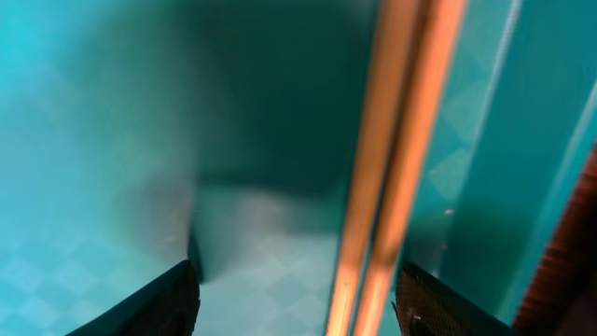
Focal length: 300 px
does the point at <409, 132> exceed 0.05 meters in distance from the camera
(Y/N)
Y
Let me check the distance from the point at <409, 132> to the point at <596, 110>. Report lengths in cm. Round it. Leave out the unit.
4
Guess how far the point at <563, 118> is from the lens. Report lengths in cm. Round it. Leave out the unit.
7
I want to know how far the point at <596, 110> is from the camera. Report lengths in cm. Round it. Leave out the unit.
6
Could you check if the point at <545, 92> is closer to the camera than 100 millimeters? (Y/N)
Y
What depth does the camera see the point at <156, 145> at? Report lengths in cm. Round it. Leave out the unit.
9
